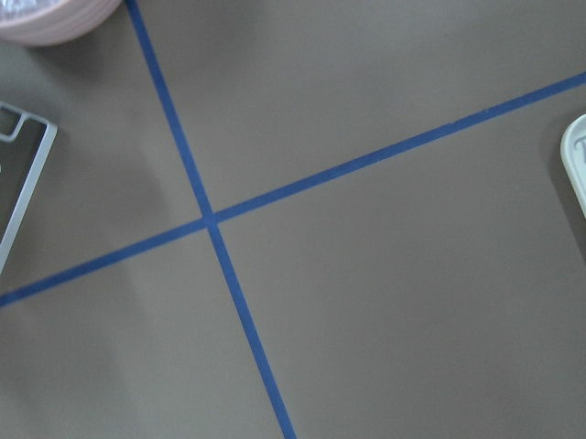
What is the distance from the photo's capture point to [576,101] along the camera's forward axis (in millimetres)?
388

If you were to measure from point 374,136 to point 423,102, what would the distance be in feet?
0.180

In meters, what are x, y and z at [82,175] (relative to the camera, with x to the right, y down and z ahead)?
(-0.187, -0.042, 0.378)

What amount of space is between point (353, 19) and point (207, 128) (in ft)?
0.547

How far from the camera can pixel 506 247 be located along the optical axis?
1.249 feet

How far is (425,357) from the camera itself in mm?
374

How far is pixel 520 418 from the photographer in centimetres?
37.3

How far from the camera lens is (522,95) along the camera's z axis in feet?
1.273

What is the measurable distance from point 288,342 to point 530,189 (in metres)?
0.256

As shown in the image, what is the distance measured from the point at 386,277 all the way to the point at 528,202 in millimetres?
145

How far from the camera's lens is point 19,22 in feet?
0.967

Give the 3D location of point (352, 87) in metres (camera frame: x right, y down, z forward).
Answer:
(0.053, -0.122, 0.386)

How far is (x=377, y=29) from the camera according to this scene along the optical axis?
1.276ft

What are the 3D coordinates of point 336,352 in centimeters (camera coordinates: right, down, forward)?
(3.8, 11.5, 37.4)

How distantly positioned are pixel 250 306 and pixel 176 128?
0.172 metres

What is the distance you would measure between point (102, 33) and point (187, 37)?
0.077 m

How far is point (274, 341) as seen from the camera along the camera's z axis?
1.225 ft

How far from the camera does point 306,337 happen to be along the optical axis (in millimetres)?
374
